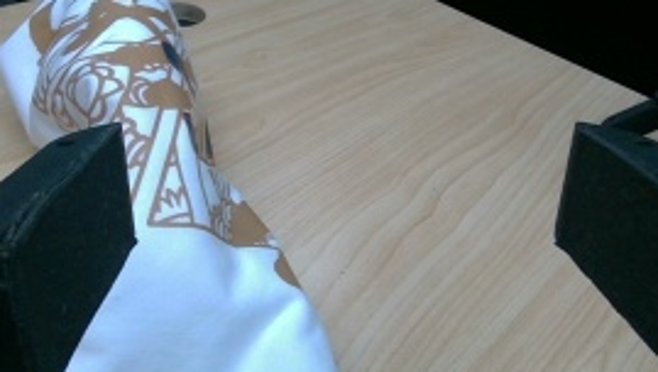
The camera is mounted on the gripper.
Query: Please tell me the depth of pixel (456, 272) as seen from the camera.
Options: 14.4 cm | 28.6 cm
Result: 28.6 cm
Query: Need depth of pixel (209, 72) from the camera.
Options: 59.1 cm | 39.0 cm | 89.7 cm | 136.0 cm
Result: 39.0 cm
Query: Answer this for the image: pixel (233, 243) closer to the camera than pixel (62, 285)?
Options: Yes | No
Result: No
Query: How far is pixel (108, 72) from me, looking through this camera?
Options: 21.7 cm | 10.6 cm | 44.4 cm
Result: 21.7 cm
Query: How far is pixel (475, 145) to pixel (456, 272)?
Options: 12.0 cm | 21.8 cm | 6.6 cm | 3.7 cm
Result: 12.0 cm
Query: Let me know the depth of pixel (341, 138).
Options: 57.4 cm | 35.6 cm
Result: 35.6 cm
Query: Estimate the camera's range to pixel (475, 145).
Options: 70.4 cm | 37.4 cm
Result: 37.4 cm
Query: how far is pixel (341, 138) from pixel (62, 285) in real life
Options: 29.0 cm | 117.2 cm | 235.7 cm | 58.3 cm
Result: 29.0 cm
